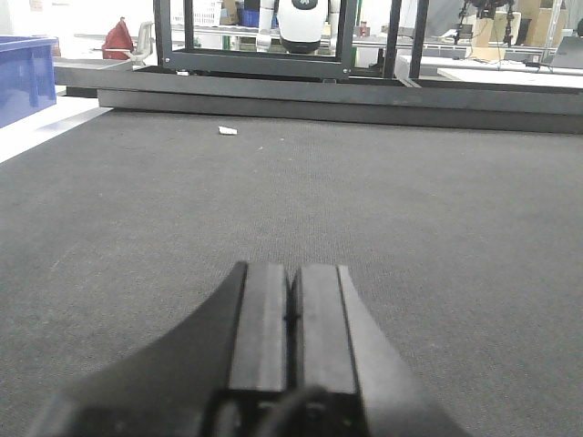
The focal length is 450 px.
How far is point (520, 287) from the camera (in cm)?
39.5
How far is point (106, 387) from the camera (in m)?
0.066
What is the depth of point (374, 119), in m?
0.953
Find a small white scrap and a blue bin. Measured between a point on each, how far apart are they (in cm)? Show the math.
Small white scrap: at (226, 130), depth ≈ 82.3 cm
Blue bin: at (25, 76), depth ≈ 86.0 cm
Difference across the image ≈ 39.6 cm
Depth difference = 86.0 - 82.3 = 3.7 cm
Total distance = √(difference across the image² + depth difference²) = √(39.6² + 3.7²) = 39.8 cm
